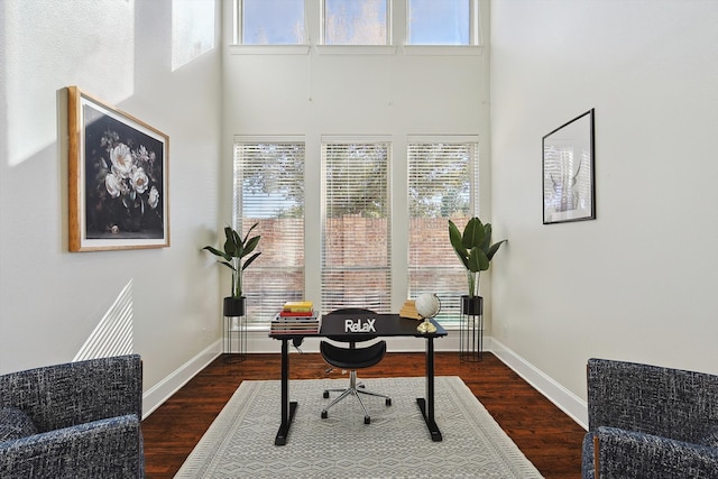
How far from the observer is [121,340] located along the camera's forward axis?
2602mm

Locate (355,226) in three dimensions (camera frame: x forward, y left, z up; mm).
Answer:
(4613, 50, 170)

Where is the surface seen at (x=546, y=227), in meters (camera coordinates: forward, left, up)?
(3.26, -1.68, 0.11)

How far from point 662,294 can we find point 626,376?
797mm

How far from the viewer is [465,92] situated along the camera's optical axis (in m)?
4.58

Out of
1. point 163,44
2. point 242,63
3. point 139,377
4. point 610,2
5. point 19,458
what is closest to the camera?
point 19,458

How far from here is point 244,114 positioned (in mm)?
4562

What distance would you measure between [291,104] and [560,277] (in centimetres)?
356

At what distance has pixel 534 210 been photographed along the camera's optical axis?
3486 millimetres

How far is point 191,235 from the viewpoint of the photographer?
3766 millimetres

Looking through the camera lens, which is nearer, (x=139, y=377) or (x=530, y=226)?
(x=139, y=377)

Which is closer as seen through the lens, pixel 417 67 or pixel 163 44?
pixel 163 44

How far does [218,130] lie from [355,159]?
171 centimetres

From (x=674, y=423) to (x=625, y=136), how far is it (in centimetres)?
169

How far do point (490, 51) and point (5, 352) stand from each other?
524 centimetres

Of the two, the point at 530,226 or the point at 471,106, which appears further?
the point at 471,106

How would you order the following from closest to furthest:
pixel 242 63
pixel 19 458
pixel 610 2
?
1. pixel 19 458
2. pixel 610 2
3. pixel 242 63

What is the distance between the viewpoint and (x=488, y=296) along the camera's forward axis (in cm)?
459

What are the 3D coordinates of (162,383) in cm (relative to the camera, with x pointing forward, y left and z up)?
(313, 169, -123)

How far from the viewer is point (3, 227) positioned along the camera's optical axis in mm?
1743

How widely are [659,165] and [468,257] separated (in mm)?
2149

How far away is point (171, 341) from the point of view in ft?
10.9

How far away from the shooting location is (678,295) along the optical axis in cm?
194
